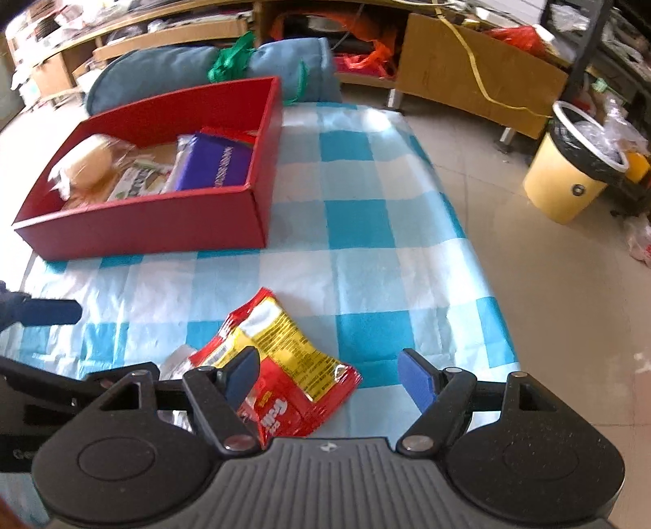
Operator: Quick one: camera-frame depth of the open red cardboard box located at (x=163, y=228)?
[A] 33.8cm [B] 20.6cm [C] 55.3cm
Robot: [B]
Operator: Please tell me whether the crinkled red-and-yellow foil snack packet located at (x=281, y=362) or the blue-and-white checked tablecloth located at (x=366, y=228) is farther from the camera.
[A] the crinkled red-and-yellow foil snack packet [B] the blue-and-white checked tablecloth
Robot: [B]
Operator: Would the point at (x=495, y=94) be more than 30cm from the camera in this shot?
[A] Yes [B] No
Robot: [A]
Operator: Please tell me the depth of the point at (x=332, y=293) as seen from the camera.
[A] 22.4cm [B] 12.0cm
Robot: [A]
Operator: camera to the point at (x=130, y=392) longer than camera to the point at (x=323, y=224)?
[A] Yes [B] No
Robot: [B]
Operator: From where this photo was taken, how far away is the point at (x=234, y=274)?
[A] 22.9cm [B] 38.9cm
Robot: [A]
